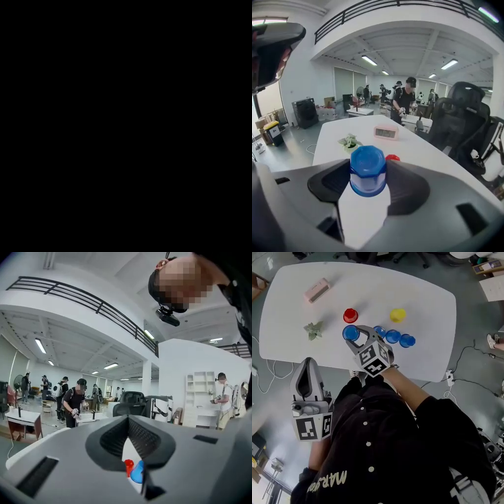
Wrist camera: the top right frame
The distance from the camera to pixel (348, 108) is 3.73 m.
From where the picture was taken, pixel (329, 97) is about 2.85 m away.
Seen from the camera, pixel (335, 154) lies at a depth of 0.28 m.
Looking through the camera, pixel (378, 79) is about 5.19 m away.
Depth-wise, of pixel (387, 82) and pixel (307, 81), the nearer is pixel (307, 81).
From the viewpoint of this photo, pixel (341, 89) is 3.50 m away.
